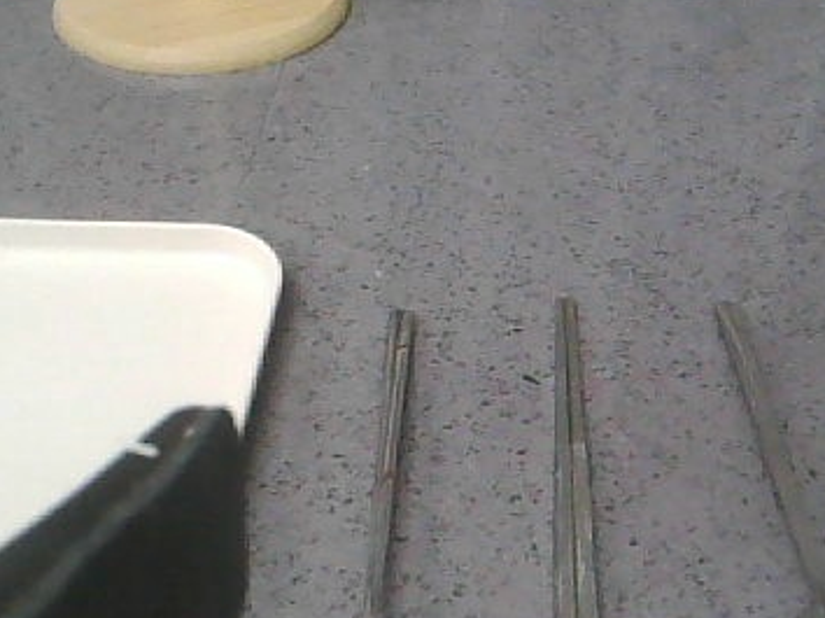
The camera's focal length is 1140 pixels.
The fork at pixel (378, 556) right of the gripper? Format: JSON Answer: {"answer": false}
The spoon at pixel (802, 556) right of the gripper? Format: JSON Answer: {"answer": true}
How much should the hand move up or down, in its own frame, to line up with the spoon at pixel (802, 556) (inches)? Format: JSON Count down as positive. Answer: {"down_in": 6.4}
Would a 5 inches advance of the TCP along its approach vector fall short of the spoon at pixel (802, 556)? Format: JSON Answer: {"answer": true}
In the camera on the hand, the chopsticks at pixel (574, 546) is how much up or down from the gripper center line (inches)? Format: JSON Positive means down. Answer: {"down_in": 6.2}
